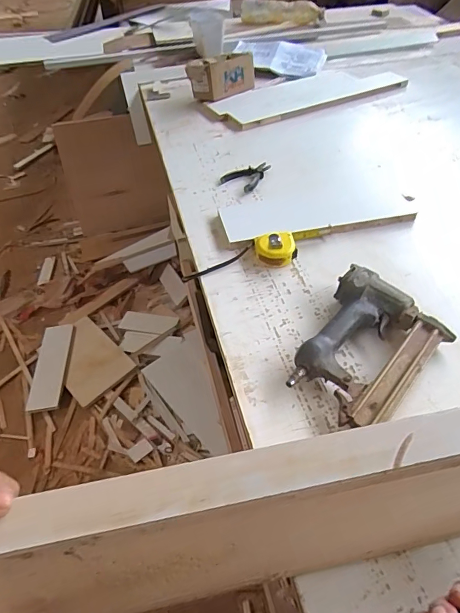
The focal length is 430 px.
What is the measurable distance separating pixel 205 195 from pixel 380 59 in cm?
93.9

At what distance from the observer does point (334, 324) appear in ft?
1.89

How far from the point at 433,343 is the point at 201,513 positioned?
1.310 feet

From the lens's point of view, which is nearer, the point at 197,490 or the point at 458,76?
the point at 197,490

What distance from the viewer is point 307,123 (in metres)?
1.09

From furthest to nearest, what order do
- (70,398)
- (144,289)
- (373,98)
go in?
(144,289) → (70,398) → (373,98)

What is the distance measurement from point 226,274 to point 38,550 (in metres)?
0.49

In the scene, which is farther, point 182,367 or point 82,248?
point 82,248

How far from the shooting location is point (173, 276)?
71.91 inches

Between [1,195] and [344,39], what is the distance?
197.7cm

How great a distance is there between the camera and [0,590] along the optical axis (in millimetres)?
320

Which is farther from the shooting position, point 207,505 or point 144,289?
point 144,289

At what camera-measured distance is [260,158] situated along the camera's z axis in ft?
3.11

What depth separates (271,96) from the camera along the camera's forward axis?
117.3cm

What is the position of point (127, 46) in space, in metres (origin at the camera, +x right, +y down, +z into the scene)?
(-0.370, -0.943, 1.548)

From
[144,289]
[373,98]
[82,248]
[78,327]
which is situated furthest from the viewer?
[82,248]

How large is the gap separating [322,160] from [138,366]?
920 mm

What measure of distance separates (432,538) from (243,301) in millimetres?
385

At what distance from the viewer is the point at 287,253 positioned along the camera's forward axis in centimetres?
69.9

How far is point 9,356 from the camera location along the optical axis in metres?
1.61

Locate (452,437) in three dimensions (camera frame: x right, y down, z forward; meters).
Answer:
(0.174, 0.102, 0.334)

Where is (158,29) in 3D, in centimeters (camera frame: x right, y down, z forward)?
(-26.6, -102.9, 158.9)

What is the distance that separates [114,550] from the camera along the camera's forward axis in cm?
31.2
